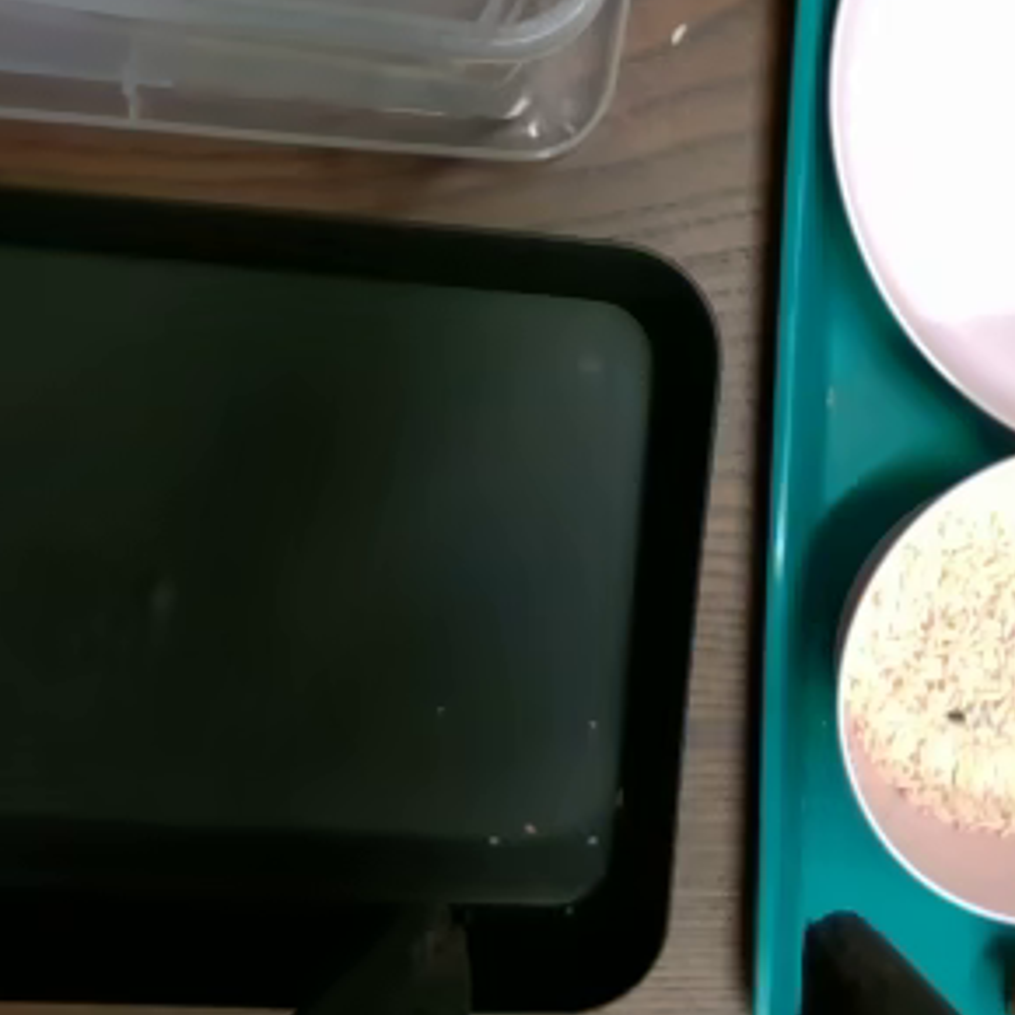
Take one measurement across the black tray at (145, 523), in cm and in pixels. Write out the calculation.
True size ≈ 19.8 cm
Edges: (54, 998), (120, 202)
Size in pixels = √((120 - 54)² + (998 - 202)²) = 799 px
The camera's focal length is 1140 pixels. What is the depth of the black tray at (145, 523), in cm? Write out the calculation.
Depth = focal length × true size / size in pixels = 1140 × 19.8 / 799 = 28.3 cm
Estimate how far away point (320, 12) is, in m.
0.256
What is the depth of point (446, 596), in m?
0.300
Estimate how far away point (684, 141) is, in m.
0.293
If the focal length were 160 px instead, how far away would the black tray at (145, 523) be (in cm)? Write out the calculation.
Depth = focal length × true size / size in pixels = 160 × 19.8 / 799 = 4.0 cm
